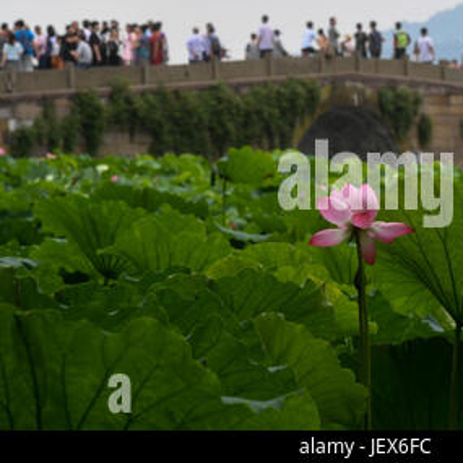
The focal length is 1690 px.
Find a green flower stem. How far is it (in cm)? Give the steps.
Position in the image: (364, 332)
Opposite edges: (356, 234), (369, 429)
Span in the image = sqrt((369 - 356)^2 + (429 - 234)^2) = 195 px
Physical span: about 40.9 cm
Depth = focal length * physical span / span in the image = 1690 * 40.9 / 195 = 354.5 cm
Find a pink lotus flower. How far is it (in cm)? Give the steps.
Position in the image: (356, 221)
Opposite edges: (317, 208), (411, 233)
Span in the image = sqrt((411 - 317)^2 + (233 - 208)^2) = 97 px
Physical span: about 20.8 cm
Depth = focal length * physical span / span in the image = 1690 * 20.8 / 97 = 362.4 cm
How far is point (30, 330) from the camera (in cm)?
306.9
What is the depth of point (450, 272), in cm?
373.4
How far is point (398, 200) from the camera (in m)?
3.763
